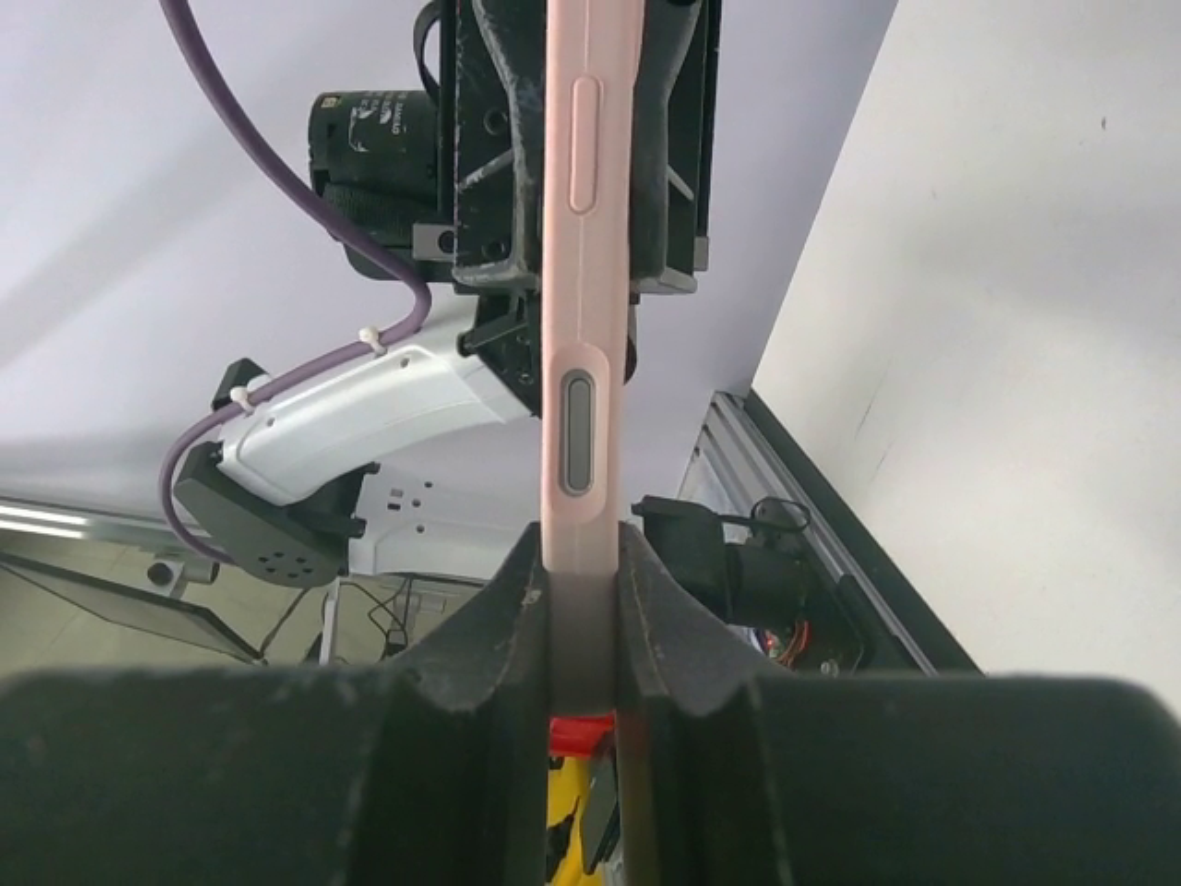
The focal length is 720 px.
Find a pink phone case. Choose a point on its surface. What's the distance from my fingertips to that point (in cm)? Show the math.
Where the fingertips would meet: pixel (586, 538), depth ≈ 14.9 cm
Pink phone case: pixel (593, 35), depth ≈ 10.1 cm
Forward = object depth - fingertip depth = 10.1 - 14.9 = -4.8 cm
Right of the fingertips ≈ 0.1 cm
Down from the fingertips ≈ -7.7 cm
Straight-line distance = sqrt(forward^2 + right^2 + down^2) = sqrt((-4.8)^2 + 0.1^2 + (-7.7)^2) = 9.1 cm
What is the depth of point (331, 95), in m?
0.251
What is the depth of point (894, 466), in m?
0.485
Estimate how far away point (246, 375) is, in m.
0.418
